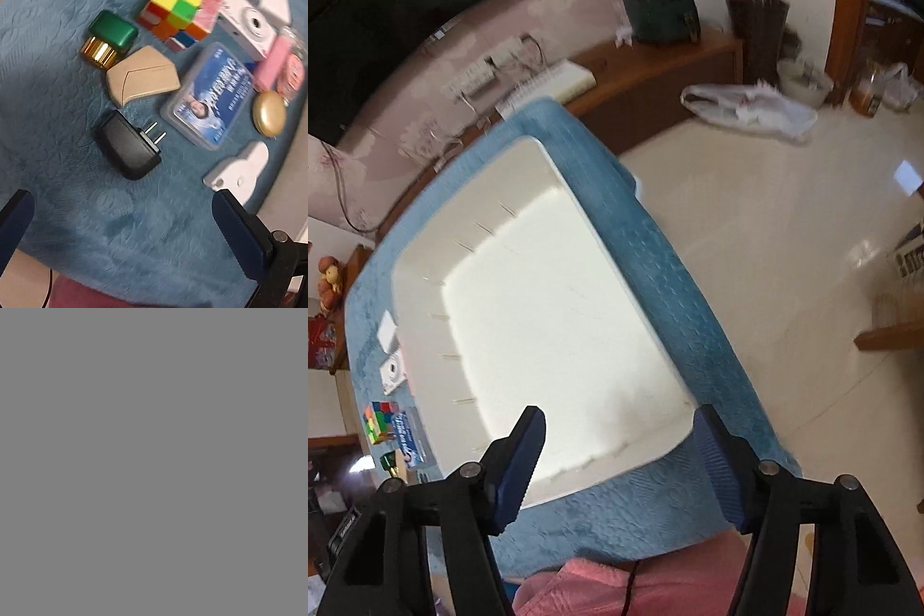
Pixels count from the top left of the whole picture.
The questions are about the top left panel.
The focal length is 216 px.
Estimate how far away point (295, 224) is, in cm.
15.8
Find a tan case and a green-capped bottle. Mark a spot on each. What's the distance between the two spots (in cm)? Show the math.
Tan case: pixel (143, 80), depth ≈ 19.6 cm
Green-capped bottle: pixel (109, 38), depth ≈ 18.5 cm
Difference in the image plane ≈ 5.0 cm
Depth difference = 19.6 - 18.5 = 1.1 cm
Straight-line distance = sqrt(difference in the image plane^2 + depth difference^2) = sqrt(5.0^2 + 1.1^2) = 5.1 cm
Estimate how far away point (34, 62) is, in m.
0.203
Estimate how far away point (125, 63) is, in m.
0.194
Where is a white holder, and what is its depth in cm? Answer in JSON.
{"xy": [240, 174], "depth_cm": 22.1}
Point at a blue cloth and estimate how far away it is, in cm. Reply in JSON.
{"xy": [37, 64], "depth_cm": 20.4}
